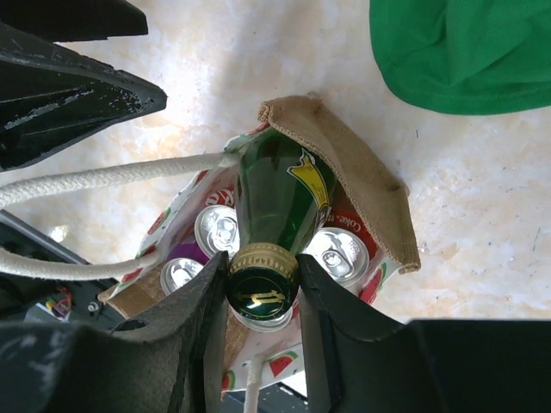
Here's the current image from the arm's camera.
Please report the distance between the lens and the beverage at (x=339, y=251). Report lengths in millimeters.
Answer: Roughly 244 mm from the viewpoint.
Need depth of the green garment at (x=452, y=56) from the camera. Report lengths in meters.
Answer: Around 0.246 m.
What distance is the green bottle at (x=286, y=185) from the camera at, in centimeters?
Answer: The camera is 16.8 cm from the green bottle at (x=286, y=185).
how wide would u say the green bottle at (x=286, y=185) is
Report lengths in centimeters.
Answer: Looks like 3.7 cm.
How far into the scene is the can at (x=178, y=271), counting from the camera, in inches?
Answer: It's roughly 11.5 in from the lens.
